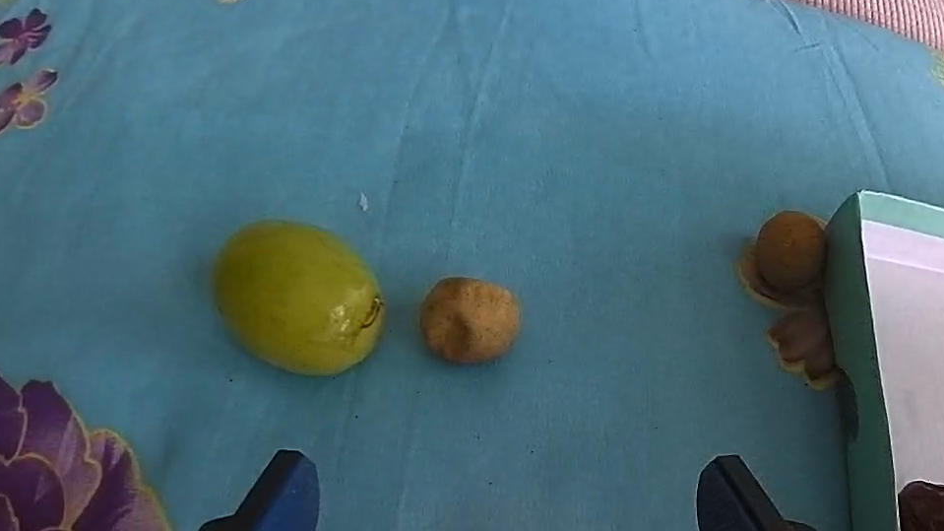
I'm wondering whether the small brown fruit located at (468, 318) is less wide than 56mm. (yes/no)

yes

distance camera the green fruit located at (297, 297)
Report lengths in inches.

5.5in

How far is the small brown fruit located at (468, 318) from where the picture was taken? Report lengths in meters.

0.152m

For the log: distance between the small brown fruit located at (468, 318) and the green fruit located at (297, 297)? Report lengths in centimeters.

4.3cm

